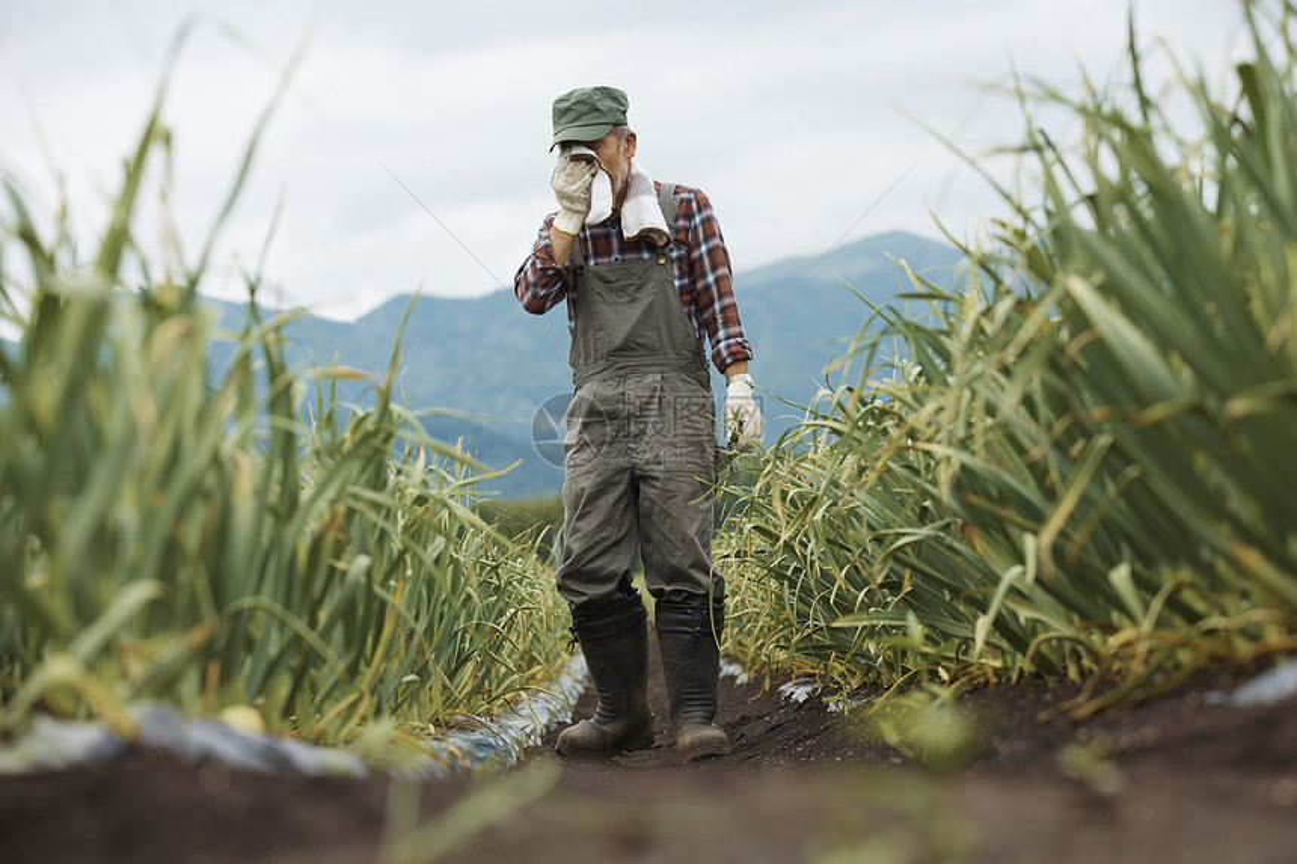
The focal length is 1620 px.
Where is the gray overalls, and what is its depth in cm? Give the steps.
Location: (638, 438)
Edges: (656, 597), (662, 184)
Size in the image = √((662 − 656)² + (597 − 184)²) = 413 px
Actual size ≈ 103.5 cm
Depth = focal length × actual size / size in the image = 1620 × 103.5 / 413 = 406.0 cm
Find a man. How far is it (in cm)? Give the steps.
Location: (637, 422)
Edges: (614, 88), (682, 757)
Size in the image = √((682 − 614)² + (757 − 88)²) = 672 px
Actual size ≈ 169.8 cm
Depth = focal length × actual size / size in the image = 1620 × 169.8 / 672 = 409.3 cm
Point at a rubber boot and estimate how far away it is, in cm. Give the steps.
Location: (613, 680)
Edges: (607, 757), (632, 588)
Size in the image = √((632 − 607)² + (757 − 588)²) = 171 px
Actual size ≈ 44.1 cm
Depth = focal length × actual size / size in the image = 1620 × 44.1 / 171 = 417.8 cm
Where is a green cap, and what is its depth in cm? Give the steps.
Location: (587, 113)
Edges: (554, 127), (626, 100)
Size in the image = √((626 − 554)² + (127 − 100)²) = 77 px
Actual size ≈ 19.5 cm
Depth = focal length × actual size / size in the image = 1620 × 19.5 / 77 = 410.3 cm
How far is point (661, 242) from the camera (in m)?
4.094
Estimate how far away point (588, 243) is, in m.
4.186
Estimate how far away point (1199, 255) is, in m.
2.523
